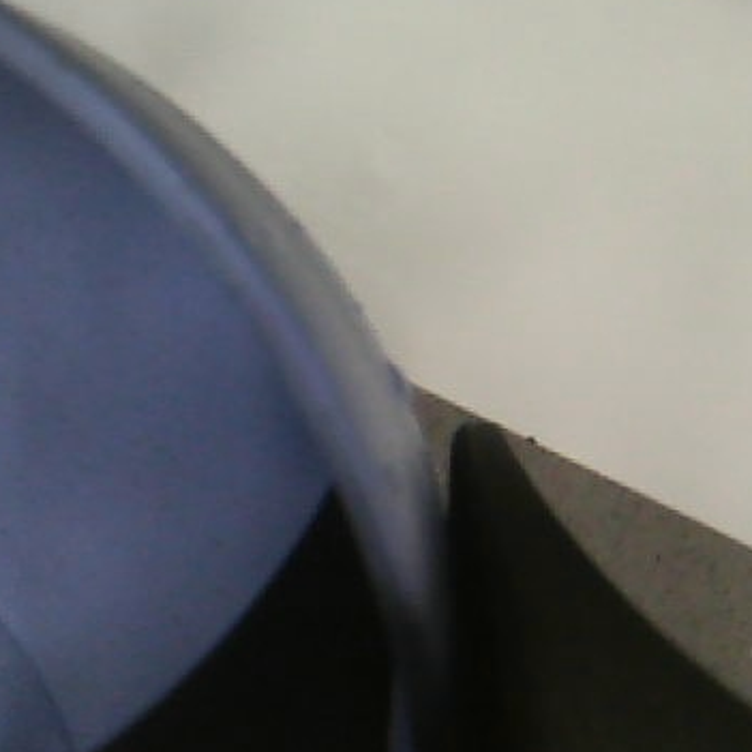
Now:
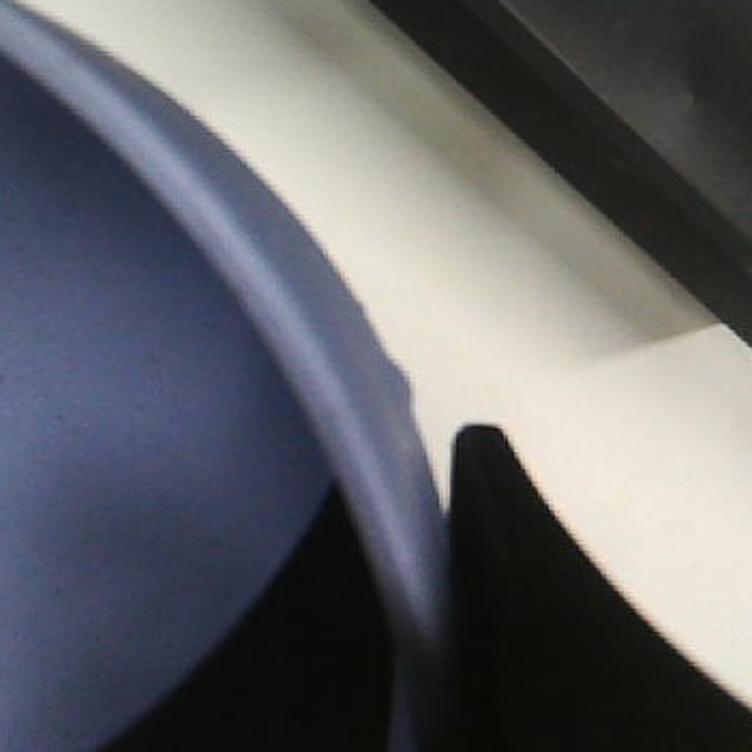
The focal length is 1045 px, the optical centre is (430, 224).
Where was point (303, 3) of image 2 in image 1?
out of view
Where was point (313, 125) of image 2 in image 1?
out of view
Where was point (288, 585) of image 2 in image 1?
on the gripper
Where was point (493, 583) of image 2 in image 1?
on the gripper
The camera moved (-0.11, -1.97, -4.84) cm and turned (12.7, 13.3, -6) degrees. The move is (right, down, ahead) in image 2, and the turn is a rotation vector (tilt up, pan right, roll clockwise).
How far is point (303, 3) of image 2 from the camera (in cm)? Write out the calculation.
Match in image 1: out of view, so can't triangulate
Depth ≈ 31.5 cm
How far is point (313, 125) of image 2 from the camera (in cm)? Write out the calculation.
Match in image 1: out of view, so can't triangulate
Depth ≈ 33.9 cm
